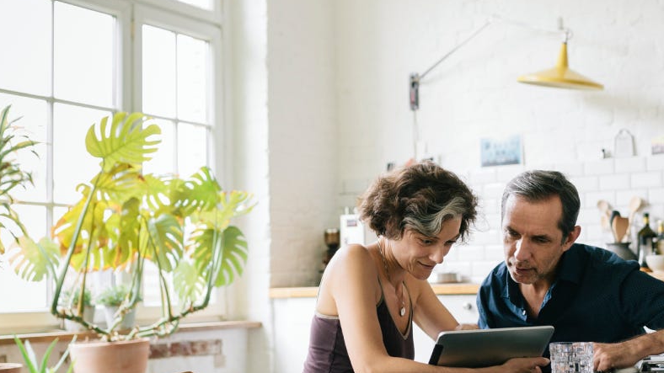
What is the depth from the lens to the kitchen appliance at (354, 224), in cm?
524.6
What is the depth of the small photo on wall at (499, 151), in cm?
528.1
